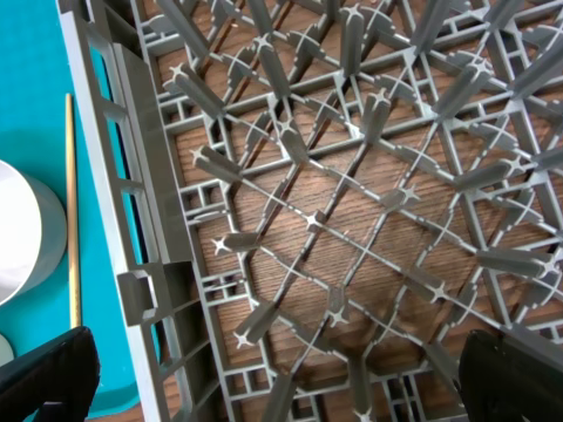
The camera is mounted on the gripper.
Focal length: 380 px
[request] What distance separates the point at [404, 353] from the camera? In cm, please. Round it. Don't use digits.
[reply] Twenty-eight centimetres.
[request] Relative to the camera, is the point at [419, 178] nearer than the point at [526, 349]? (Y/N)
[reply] N.
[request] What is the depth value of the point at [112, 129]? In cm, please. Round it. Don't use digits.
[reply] Thirty centimetres.
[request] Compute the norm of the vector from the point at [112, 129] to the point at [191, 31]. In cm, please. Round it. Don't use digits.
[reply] Ten centimetres.
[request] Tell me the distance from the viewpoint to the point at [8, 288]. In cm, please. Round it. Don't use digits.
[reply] Thirty-one centimetres.
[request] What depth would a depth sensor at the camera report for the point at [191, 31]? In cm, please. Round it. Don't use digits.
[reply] Twenty-seven centimetres.
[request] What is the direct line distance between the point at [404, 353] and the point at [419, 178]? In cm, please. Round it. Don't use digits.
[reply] Thirteen centimetres.
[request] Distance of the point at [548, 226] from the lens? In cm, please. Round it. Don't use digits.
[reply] Twenty-five centimetres.
